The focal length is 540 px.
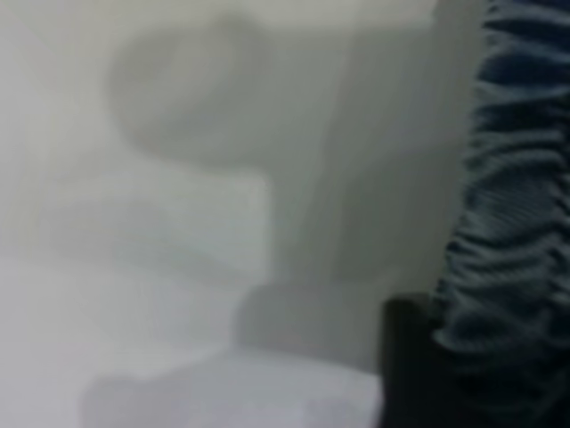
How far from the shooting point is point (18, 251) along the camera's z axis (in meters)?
0.117

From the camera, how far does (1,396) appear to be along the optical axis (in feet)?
0.398

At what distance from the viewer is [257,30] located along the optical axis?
0.370 feet

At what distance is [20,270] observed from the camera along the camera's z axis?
0.118m

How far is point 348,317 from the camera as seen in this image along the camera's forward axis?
0.402ft

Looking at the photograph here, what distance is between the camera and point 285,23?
0.370ft

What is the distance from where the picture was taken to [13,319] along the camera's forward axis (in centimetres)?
11.9

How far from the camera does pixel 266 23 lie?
0.369ft

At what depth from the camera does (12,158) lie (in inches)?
4.50

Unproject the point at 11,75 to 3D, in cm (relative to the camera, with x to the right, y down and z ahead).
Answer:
(-5.7, -3.0, 11.2)
